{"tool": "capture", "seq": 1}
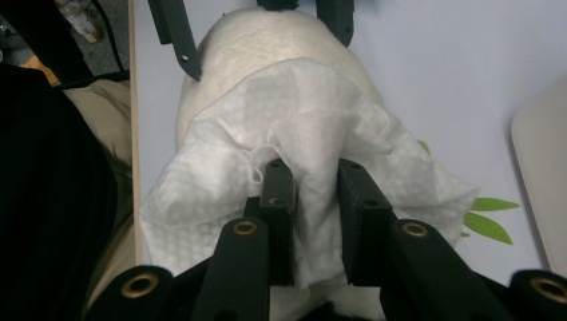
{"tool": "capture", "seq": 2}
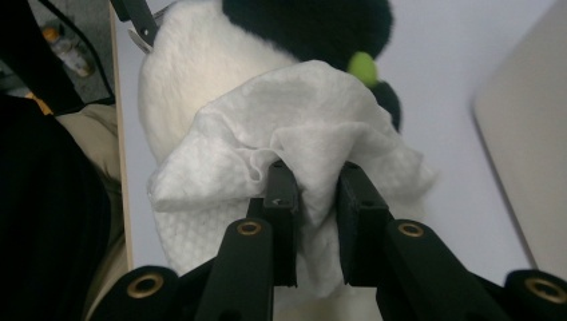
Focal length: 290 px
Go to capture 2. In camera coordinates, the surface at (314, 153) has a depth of 4 inches.
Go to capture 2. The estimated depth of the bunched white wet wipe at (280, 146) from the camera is 4 inches.
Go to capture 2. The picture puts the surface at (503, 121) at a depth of 9 inches.
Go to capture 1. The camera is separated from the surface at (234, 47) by 5 inches.
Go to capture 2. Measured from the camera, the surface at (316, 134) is 4 inches away.
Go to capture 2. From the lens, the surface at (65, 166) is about 13 inches away.
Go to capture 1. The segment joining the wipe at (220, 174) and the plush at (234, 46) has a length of 3 inches.
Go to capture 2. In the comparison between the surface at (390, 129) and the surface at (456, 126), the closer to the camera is the surface at (390, 129).
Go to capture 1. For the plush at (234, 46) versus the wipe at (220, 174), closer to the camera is the wipe.
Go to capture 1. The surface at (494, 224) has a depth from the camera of 9 inches.
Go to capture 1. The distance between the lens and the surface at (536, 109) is 8 inches.
